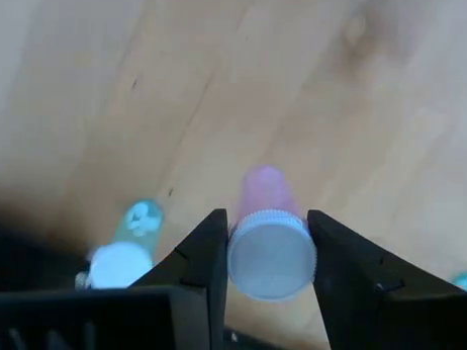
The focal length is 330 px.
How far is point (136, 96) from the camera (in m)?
0.181
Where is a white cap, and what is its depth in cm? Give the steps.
Position in the image: (271, 247)
Edges: (271, 209), (271, 300)
Size in pixels = 300 - 209 = 91 px
True size: about 2.7 cm
Depth = focal length * true size / size in pixels = 330 * 2.7 / 91 = 9.8 cm
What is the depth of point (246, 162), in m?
0.199
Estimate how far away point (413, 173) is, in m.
0.212
